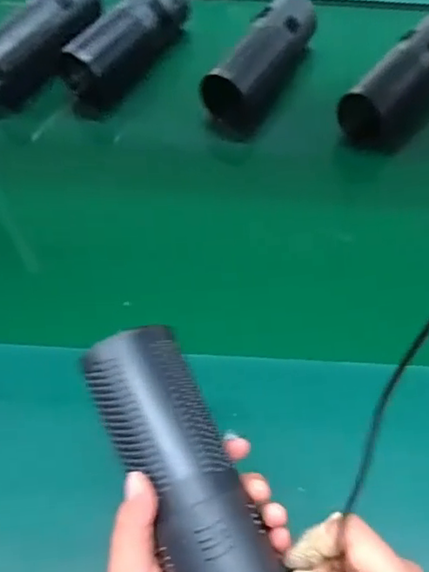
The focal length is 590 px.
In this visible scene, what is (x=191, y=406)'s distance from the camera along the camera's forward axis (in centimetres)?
30.5

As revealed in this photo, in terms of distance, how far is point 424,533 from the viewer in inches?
15.09

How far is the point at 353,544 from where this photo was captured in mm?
269

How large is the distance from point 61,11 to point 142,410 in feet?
1.83

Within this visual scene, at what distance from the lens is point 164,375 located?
30.4cm

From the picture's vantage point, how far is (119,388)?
0.990 ft

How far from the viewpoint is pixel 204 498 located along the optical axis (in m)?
0.28

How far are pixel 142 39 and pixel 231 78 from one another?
13.2 centimetres

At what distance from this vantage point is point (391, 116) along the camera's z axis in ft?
2.01

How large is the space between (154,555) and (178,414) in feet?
0.23

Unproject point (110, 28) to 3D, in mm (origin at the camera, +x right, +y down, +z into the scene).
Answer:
(-101, -254, 678)

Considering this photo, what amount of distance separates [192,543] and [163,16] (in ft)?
1.98

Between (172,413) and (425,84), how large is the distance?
1.690 feet

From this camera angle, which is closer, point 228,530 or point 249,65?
point 228,530

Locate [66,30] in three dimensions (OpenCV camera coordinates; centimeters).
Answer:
(-15.4, -26.8, 72.6)

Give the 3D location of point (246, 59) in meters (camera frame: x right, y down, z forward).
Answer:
(0.038, -0.221, 0.645)

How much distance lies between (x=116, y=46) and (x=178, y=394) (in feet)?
1.60

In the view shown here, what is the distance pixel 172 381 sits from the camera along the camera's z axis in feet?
1.01

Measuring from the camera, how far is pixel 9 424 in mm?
471
